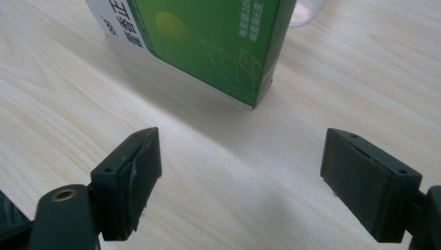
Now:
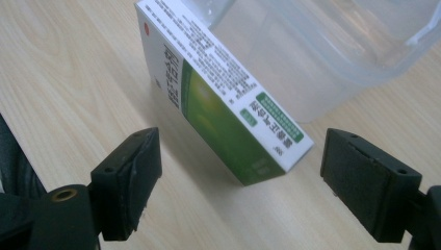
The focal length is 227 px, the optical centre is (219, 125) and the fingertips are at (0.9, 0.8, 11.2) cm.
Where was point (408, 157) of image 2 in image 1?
out of view
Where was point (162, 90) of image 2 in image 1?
[120, 37]
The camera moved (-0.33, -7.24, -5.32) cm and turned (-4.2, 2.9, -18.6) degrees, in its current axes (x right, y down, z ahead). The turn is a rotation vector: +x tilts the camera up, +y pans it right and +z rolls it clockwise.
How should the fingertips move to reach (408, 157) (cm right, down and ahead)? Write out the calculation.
Same point in image 1: out of view, so can't triangulate
Depth by eye ~ 25.6 cm
Right of the camera ~ 21.6 cm
Down from the camera ~ 3.7 cm
Offset = (right, down, depth) - fingertips = (21.6, 3.7, 25.6) - (0.9, 0.8, 11.2) = (20.7, 2.9, 14.4) cm
Between the fingers? no
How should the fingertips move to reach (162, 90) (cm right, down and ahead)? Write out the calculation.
Same point in image 1: (120, 37)
Lens distortion: small
Corrected for the turn = (120, 37) rotated by (4.2, -2.9, 18.6) degrees = (141, -15)
Parallax in y = -15 - 90 = -105 px
Pixels from centre = -15 - 125 = -140 px
Depth = (focal length * move down - pixels from centre * move ahead) / parallax = (227 * (-7.24) - (-140) * (-5.32)) / (-105) = (-1643.48 - 744.8) / (-105) = -2388.28 / (-105) = 22.7 cm
Right of the camera = (x - centre x) * depth / focal length = (162 - 219) * 22.7 / 227 = -5.7 cm
Down from the camera = (y - centre y) * depth / focal length = (90 - 125) * 22.7 / 227 = -3.5 cm
Offset = (right, down, depth) - fingertips = (-5.7, -3.5, 22.7) - (0.9, 0.8, 11.2) = (-6.6, -4.3, 11.5) cm
Between the fingers? no
